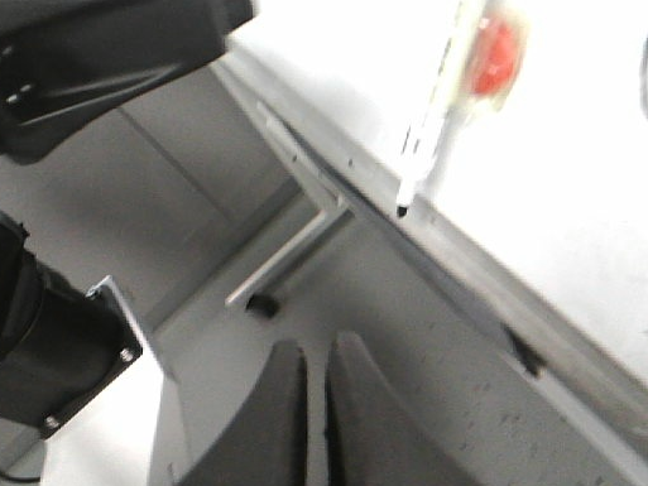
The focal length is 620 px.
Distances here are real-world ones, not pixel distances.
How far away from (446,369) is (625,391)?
37.59 inches

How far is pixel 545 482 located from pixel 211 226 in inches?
30.78

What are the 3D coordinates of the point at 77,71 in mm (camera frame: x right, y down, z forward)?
(-75, -52, 185)

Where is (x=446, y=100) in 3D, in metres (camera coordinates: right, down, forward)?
(0.054, -0.063, 0.271)

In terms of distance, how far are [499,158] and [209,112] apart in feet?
3.132

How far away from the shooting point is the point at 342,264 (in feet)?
4.441

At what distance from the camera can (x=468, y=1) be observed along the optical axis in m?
0.253

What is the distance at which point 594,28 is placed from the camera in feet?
0.710

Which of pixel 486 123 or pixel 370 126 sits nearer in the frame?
pixel 486 123

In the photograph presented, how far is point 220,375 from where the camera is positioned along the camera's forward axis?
1345 millimetres

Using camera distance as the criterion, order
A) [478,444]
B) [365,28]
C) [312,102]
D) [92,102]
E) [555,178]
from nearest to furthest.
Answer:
[92,102], [555,178], [365,28], [312,102], [478,444]

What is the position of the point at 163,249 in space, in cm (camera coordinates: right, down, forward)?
(-33.3, 1.3, 127.8)

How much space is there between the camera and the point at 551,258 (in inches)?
9.78

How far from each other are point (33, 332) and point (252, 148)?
2.969 feet

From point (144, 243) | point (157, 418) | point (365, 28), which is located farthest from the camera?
point (144, 243)

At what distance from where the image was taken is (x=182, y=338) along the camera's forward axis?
1422 mm

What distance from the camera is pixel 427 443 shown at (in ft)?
0.258

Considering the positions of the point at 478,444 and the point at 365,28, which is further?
the point at 478,444

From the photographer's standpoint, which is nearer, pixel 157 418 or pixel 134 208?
pixel 157 418

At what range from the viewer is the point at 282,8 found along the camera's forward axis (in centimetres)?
36.5

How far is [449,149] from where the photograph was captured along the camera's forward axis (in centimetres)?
27.9

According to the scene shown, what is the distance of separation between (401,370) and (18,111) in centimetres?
107.3

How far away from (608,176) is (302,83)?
19.2 cm
